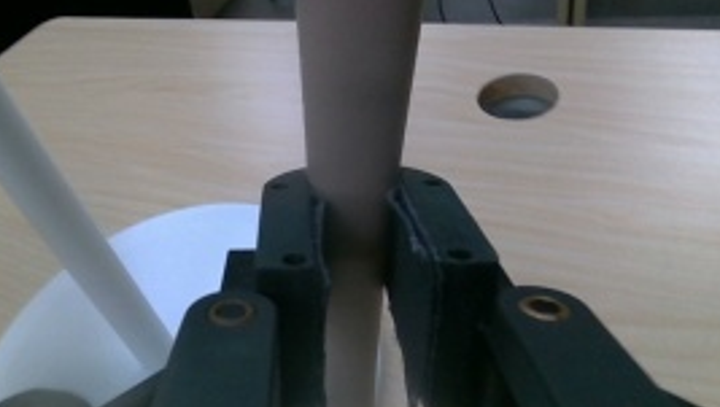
Q1. Need depth of pixel (395, 17) from the camera. Tell me briefly.
A1. Roughly 7.6cm from the viewpoint.

Q2. Give the depth of the tabletop at (516, 101) relative to the camera. Tell me briefly.
A2. Its depth is about 40.8cm.

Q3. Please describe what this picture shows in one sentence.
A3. A dark gripper holds an upright greyish rod above a light wood-grain tabletop, with a white pole and a rounded white disc to the left.

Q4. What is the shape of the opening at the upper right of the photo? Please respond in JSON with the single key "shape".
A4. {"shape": "round"}

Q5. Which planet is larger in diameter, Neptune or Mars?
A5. Neptune

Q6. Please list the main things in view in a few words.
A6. Dark gripper jaws, greyish rod, white pole, white disc, wooden tabletop

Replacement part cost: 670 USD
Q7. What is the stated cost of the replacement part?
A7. The replacement part costs 670 USD.

